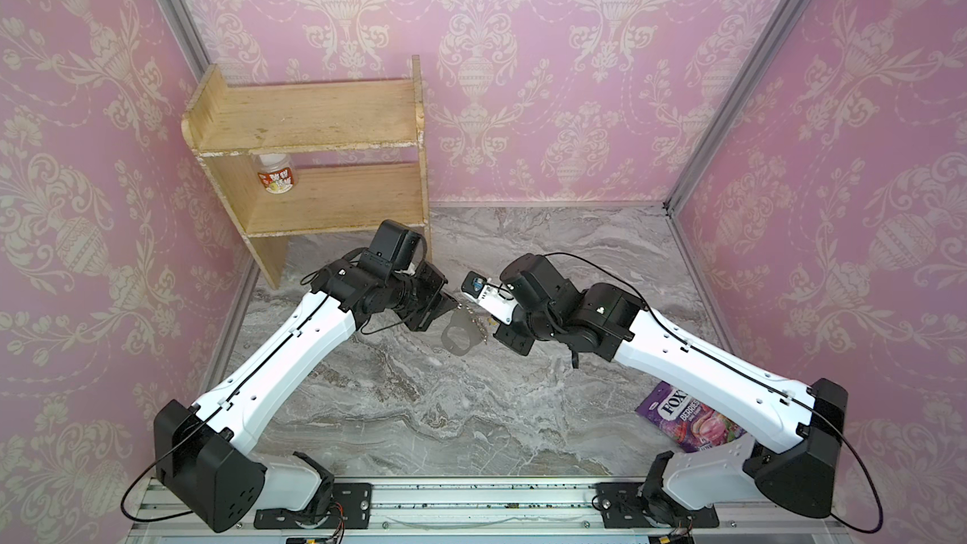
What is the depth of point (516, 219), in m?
1.207
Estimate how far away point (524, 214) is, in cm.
122.1
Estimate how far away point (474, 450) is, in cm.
80.8
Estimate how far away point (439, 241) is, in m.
1.151
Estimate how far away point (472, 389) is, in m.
0.887
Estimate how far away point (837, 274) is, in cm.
75.2
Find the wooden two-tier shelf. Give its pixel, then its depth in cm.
(322, 157), 115.7 cm
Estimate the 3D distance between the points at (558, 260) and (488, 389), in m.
0.401
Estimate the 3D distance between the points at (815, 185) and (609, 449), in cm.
63.8
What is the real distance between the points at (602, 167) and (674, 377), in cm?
80.9
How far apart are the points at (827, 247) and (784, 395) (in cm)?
52.4
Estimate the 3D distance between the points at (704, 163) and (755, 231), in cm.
25.5
